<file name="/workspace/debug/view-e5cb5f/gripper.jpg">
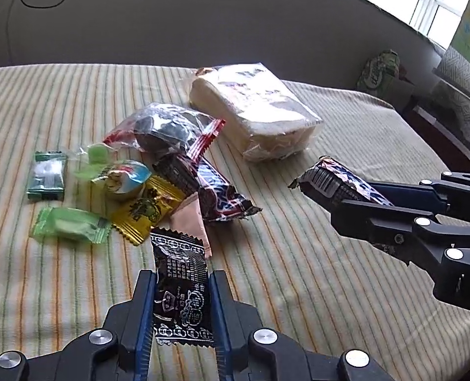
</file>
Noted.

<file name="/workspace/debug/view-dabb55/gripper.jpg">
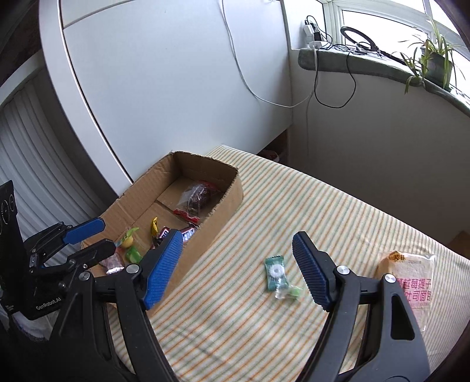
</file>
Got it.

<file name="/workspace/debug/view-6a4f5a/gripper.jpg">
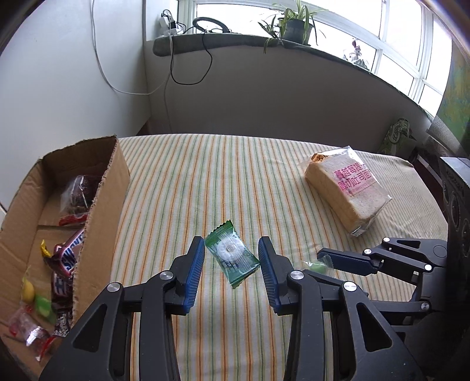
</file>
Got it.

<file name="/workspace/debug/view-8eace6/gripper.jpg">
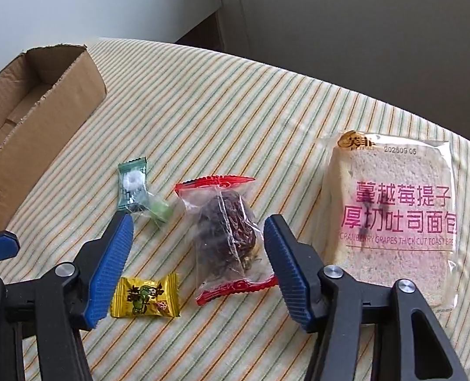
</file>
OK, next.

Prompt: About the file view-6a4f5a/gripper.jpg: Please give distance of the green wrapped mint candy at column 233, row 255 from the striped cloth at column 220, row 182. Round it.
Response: 5 inches

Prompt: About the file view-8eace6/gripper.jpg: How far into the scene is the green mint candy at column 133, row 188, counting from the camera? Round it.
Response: 7 inches

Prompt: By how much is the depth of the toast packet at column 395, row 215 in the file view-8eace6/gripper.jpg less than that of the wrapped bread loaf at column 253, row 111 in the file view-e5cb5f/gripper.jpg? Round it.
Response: 5 inches

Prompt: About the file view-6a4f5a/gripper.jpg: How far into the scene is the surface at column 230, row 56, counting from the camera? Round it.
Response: 18 inches

